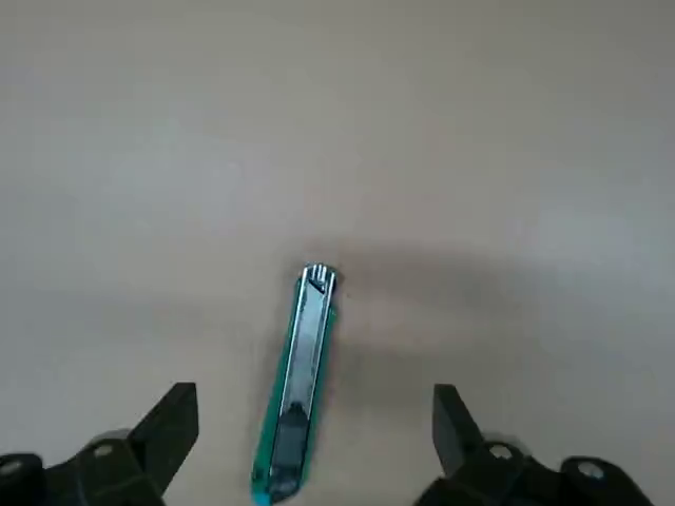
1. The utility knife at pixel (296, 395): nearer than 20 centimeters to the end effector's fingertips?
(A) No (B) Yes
B
